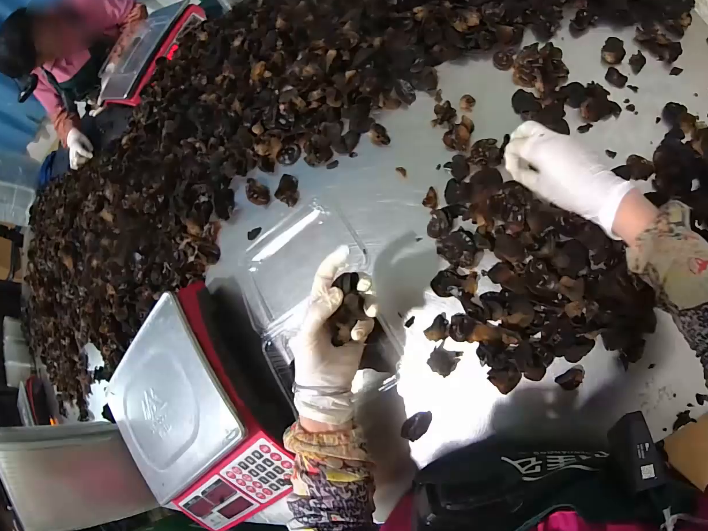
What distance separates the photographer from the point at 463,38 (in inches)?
16.41

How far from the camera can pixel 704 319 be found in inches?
6.94

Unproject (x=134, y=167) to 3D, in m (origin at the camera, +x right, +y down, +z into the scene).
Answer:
(-0.447, -0.177, 0.585)

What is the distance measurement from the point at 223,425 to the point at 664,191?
61.0cm

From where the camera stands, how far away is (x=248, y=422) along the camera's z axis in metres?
0.387

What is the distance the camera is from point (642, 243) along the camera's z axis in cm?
21.5

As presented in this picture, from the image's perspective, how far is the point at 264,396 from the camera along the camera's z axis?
504 millimetres

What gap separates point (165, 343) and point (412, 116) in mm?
467

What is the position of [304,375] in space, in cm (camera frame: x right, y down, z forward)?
(-5.1, 10.6, 33.2)

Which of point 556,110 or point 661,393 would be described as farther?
point 556,110

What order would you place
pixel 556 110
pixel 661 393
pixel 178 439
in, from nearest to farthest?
pixel 661 393 < pixel 556 110 < pixel 178 439

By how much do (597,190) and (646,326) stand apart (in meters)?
0.186

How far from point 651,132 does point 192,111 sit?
746 millimetres

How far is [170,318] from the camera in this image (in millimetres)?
434

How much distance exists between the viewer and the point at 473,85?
0.430 m

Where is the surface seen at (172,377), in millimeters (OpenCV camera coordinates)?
(-253, 152, 420)

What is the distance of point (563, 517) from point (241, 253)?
517mm

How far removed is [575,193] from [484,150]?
162 mm

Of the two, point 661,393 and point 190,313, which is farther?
point 190,313

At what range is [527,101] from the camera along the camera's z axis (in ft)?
1.261

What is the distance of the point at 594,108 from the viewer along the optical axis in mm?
340

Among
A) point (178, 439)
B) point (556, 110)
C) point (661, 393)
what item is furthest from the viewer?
point (178, 439)

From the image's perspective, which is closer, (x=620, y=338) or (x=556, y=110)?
(x=620, y=338)
